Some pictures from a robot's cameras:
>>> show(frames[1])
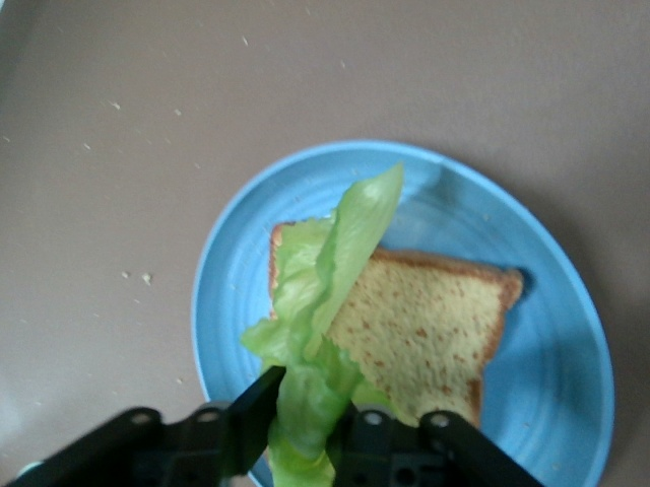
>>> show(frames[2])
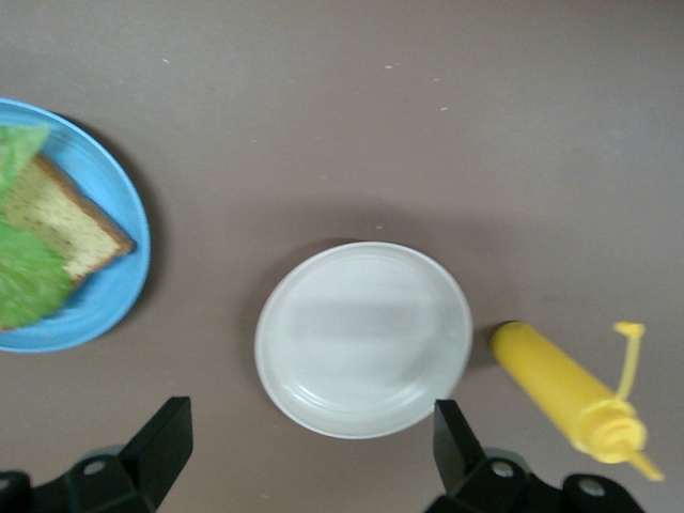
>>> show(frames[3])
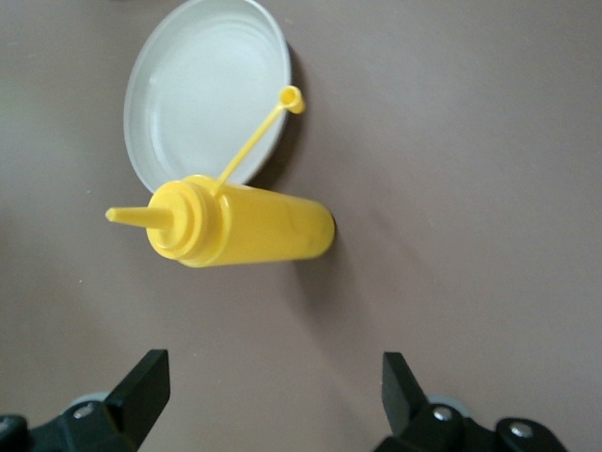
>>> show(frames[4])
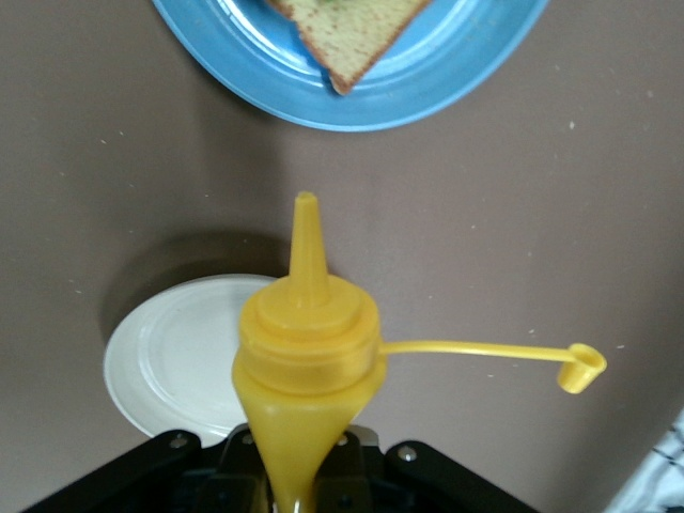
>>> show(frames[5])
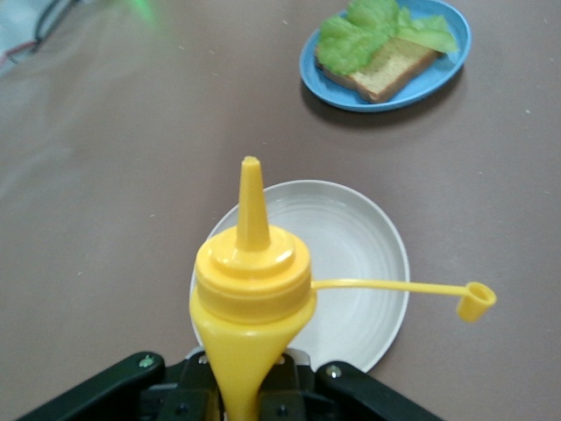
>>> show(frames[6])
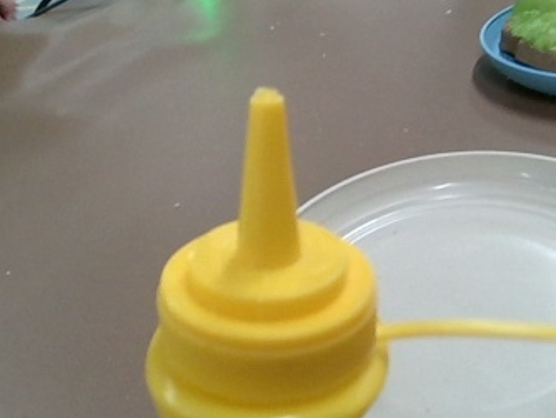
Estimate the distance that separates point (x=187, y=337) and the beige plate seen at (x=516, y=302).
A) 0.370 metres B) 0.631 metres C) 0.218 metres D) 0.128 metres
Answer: C
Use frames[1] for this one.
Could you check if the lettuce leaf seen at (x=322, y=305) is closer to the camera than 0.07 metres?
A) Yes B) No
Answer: B
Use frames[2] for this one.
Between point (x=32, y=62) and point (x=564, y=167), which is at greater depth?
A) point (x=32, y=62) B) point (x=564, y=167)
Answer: B
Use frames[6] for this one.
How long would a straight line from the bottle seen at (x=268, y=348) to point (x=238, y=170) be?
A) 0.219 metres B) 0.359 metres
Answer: B
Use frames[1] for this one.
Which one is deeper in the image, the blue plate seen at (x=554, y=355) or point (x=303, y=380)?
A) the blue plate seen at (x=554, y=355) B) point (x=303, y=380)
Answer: A
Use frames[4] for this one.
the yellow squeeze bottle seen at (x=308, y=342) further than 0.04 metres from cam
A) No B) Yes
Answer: B
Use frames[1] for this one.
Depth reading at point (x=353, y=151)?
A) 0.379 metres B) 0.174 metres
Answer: B
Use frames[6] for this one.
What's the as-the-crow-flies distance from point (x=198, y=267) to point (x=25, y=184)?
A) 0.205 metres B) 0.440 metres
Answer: B
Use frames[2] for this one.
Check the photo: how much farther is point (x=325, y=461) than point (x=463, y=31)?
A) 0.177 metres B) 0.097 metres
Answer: B
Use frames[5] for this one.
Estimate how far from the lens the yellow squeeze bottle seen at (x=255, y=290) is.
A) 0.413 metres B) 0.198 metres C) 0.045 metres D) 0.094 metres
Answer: D
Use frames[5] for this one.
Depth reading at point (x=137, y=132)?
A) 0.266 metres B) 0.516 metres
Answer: B
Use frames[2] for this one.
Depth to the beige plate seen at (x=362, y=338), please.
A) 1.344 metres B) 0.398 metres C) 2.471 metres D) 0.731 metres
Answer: B
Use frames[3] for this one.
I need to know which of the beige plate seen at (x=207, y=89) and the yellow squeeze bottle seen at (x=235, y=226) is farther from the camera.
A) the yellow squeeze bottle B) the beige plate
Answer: B
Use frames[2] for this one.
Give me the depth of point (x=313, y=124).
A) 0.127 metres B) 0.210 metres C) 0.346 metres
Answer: C
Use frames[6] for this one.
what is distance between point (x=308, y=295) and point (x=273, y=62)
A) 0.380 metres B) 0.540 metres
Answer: B
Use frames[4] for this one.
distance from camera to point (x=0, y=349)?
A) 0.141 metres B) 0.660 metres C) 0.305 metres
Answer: C
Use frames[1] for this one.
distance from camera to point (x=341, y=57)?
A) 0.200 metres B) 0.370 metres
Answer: A
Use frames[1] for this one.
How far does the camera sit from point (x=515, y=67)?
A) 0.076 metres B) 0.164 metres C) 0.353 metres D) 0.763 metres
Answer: B
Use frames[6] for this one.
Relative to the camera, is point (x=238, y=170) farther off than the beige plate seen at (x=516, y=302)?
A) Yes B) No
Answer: A
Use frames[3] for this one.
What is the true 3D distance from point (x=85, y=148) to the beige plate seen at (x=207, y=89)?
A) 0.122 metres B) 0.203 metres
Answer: B
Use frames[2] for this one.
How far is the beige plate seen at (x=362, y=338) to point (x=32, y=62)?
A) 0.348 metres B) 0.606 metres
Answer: A
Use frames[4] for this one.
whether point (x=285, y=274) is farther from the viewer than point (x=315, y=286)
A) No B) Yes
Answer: B
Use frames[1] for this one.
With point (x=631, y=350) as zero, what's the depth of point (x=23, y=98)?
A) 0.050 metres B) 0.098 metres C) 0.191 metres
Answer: C
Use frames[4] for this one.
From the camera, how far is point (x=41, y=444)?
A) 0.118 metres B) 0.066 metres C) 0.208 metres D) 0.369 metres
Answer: D
